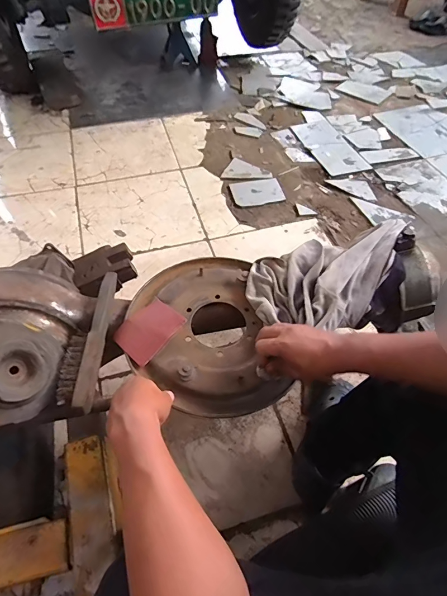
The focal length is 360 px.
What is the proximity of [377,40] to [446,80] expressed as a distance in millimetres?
519

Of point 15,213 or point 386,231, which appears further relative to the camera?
point 15,213

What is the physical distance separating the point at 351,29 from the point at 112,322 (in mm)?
2602

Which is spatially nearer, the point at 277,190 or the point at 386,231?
the point at 386,231

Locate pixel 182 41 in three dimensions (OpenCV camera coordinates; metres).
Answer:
(-0.209, -1.309, 1.822)

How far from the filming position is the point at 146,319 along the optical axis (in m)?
0.575

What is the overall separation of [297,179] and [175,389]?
43.84 inches

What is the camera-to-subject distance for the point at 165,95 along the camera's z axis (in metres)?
1.700

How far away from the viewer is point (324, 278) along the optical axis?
23.36 inches

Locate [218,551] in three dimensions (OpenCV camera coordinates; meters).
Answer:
(-0.004, 0.212, 0.300)

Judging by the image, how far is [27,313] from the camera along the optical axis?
0.540 m

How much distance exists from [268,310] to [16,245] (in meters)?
0.956

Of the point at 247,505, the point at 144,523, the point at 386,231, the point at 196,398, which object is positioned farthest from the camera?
the point at 247,505

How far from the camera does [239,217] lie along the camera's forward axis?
125.2cm

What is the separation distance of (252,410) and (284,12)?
74.16 inches

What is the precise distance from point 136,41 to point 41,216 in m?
1.378

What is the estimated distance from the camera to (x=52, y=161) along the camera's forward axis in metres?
1.395

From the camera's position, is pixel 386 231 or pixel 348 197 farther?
pixel 348 197

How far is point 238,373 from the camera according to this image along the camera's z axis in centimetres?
52.0

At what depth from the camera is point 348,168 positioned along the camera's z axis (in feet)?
4.625

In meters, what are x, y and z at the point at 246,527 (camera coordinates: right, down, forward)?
(0.046, 0.464, 0.723)

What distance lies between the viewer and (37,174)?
1.346 m

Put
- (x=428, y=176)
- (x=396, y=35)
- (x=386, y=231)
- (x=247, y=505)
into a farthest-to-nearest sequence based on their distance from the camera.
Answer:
(x=396, y=35)
(x=428, y=176)
(x=247, y=505)
(x=386, y=231)
